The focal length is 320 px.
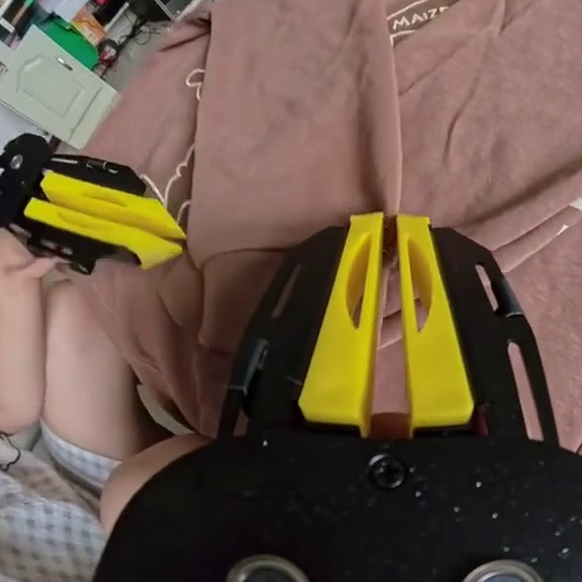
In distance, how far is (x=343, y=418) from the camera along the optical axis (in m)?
0.07

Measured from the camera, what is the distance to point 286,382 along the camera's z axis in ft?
0.24

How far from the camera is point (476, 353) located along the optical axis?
6.5 centimetres

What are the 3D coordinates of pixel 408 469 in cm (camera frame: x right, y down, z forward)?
(1.7, 3.1, 4.9)

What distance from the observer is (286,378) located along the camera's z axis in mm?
73

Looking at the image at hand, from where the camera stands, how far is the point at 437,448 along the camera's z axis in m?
0.05

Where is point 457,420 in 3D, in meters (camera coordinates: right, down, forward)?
(0.031, 0.028, 0.057)

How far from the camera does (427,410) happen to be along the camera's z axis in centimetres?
6.0

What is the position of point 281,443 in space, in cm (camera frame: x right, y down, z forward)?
(-0.3, 2.8, 5.8)

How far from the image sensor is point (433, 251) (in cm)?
9.1

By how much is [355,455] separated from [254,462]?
18mm

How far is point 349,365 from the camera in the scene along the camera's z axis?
0.07 metres

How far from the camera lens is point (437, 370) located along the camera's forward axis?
65 millimetres
